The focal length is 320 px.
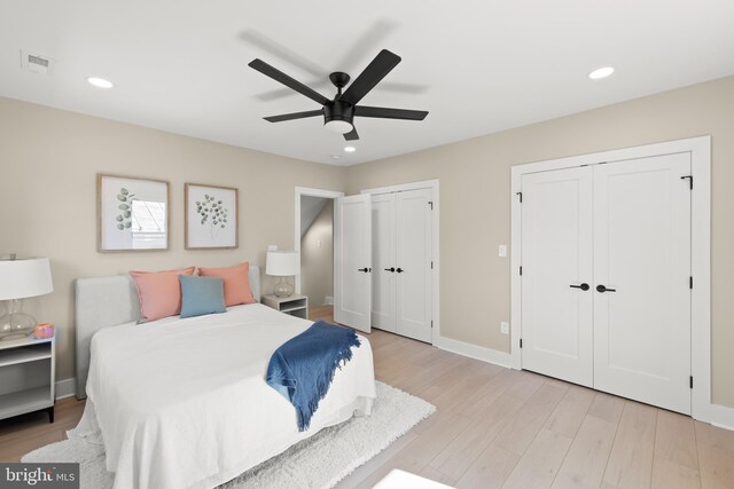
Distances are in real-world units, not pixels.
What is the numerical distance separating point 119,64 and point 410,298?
12.1 feet

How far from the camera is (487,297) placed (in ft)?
11.6

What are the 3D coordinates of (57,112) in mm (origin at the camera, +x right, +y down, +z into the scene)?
(-2706, -1155, 2775)

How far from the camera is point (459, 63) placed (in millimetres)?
2100

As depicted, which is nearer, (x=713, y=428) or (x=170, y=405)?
(x=170, y=405)

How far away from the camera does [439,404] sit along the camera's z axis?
104 inches

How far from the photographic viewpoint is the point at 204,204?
11.9 ft

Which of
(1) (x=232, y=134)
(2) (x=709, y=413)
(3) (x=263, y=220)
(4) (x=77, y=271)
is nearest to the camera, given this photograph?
(2) (x=709, y=413)

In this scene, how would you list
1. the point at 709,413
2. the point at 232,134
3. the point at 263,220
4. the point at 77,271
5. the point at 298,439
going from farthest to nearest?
1. the point at 263,220
2. the point at 232,134
3. the point at 77,271
4. the point at 709,413
5. the point at 298,439

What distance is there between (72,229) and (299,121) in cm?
227

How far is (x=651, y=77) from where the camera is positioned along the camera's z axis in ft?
7.52

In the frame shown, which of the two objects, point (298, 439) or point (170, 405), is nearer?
point (170, 405)

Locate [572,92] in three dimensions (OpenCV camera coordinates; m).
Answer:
(1.63, -1.21, 2.51)

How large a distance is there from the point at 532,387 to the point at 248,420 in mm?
2532

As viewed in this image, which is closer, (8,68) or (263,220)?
(8,68)

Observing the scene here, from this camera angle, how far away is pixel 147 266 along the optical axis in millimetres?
3254

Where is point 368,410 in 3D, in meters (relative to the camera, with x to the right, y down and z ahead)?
(0.01, 1.27, 2.42)

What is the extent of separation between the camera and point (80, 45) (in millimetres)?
1891

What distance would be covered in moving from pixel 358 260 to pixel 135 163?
113 inches

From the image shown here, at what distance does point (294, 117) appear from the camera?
218 cm

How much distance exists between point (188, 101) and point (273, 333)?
2.06 m

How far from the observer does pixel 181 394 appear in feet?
5.28

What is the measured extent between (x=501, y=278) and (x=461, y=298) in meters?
0.55
